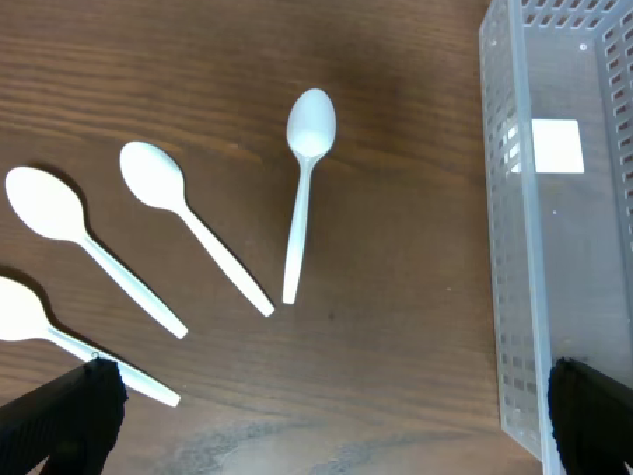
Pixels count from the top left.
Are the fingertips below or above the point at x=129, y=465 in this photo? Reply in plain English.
In the photo, the fingertips are above the point at x=129, y=465.
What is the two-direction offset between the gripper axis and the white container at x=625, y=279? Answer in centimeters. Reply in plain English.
The alignment correction needed for the white container at x=625, y=279 in the end effector's frame is 22.3cm right and 11.6cm down.
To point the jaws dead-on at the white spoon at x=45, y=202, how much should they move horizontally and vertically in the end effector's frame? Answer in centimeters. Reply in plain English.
The sideways and vertical offset from the gripper's axis to the white spoon at x=45, y=202 is 20.5cm left and 5.7cm down.
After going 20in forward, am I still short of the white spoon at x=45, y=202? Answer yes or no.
No.
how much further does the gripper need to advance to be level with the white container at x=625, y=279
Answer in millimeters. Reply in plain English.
In the gripper's forward direction, the gap from the tips to the white container at x=625, y=279 measures 218mm.
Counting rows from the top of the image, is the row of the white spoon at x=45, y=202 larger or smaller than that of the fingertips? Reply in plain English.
The row number is smaller for the white spoon at x=45, y=202.
